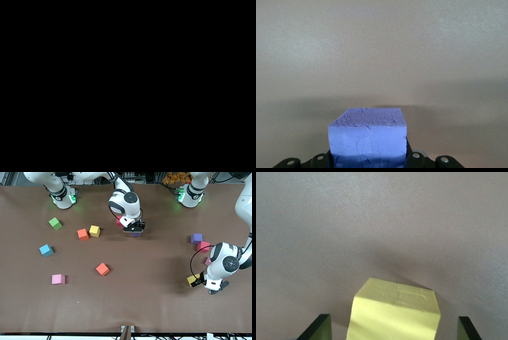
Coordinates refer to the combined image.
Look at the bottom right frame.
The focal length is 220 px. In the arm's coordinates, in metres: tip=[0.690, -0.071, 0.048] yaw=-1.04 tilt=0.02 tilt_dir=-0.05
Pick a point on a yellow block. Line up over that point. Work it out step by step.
Yellow block: at (391, 332)
Spot straight below the gripper: (394, 327)
Gap right in the image ≈ -0.001 m
Gap up in the image ≈ 0.000 m
Image right, in the arm's axes = (cos(yaw), sin(yaw)) = (cos(-1.04), sin(-1.04)) = (0.506, -0.862)
Image up, in the arm's axes = (-sin(yaw), cos(yaw)) = (0.862, 0.506)
Move = gap right × image right + gap up × image up = -0.001 × (0.506, -0.862) + 0.000 × (0.862, 0.506) = (-0.001, 0.001) m
Goal = tip + move = (0.690, -0.071) + (-0.001, 0.001) = (0.689, -0.070) m
Distance to move = √((-0.001)² + 0.001²) = 0.001 m
Lined up to begin with (within 0.02 m)? 0.001 < 0.02, so yes
